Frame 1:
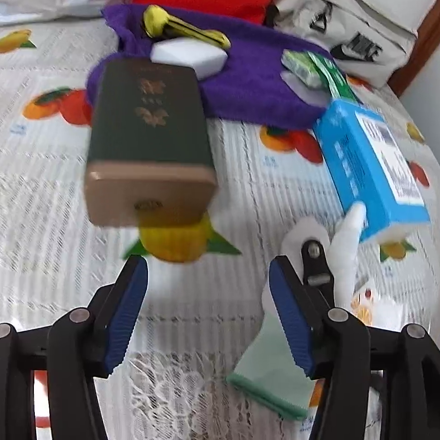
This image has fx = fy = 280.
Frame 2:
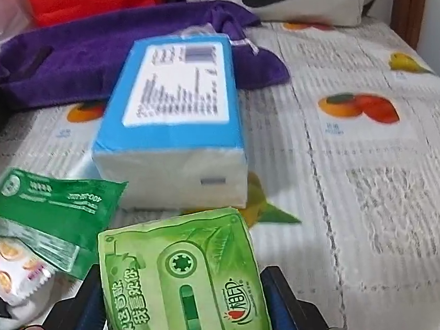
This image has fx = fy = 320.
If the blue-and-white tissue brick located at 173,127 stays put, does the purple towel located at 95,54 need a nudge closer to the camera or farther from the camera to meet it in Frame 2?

closer

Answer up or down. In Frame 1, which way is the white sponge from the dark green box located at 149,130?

up

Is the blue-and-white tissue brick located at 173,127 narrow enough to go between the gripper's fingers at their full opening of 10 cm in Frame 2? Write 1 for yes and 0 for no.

1

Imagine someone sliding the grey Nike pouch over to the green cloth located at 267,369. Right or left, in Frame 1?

left

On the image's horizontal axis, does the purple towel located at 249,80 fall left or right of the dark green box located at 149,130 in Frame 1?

right

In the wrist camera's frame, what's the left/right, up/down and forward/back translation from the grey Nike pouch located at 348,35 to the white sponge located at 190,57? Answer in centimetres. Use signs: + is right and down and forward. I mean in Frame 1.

(-28.0, 14.7, -13.7)

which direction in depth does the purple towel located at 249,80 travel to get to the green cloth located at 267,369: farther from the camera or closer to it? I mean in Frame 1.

closer

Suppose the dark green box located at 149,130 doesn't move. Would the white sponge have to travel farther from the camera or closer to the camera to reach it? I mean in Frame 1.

closer

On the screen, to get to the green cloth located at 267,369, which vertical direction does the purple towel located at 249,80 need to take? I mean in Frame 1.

down

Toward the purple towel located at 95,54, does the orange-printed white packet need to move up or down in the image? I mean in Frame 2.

up

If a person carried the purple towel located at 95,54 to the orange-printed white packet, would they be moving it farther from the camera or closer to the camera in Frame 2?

closer

